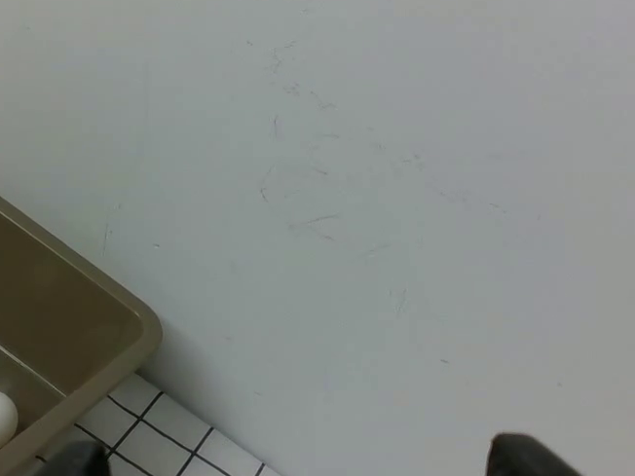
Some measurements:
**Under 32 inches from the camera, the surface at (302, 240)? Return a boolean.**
true

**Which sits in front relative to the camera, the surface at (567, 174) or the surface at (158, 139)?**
surface at (567, 174)

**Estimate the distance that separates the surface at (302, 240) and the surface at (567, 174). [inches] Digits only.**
6.8

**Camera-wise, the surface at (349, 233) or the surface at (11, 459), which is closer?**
surface at (11, 459)

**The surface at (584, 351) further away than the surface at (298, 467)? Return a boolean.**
false

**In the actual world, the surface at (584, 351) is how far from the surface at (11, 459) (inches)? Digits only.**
13.3

